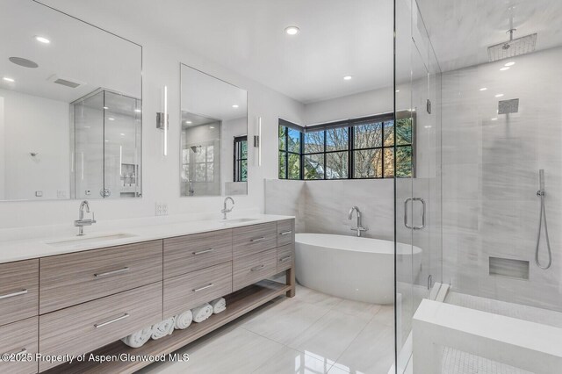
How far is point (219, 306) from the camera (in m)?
2.26
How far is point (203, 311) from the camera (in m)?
2.12
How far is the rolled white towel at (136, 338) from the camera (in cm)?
174.1
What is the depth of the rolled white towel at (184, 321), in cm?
198.2
